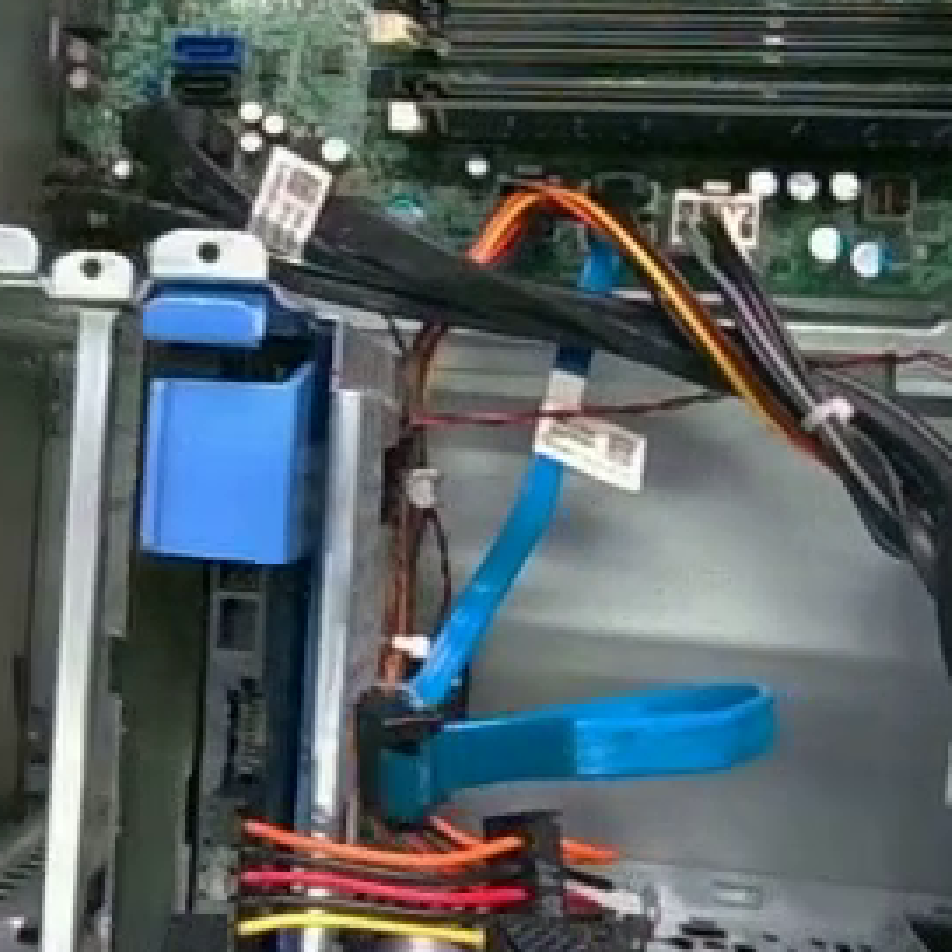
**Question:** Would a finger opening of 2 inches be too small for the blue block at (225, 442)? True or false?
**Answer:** false

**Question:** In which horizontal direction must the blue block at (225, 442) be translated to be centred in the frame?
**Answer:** right

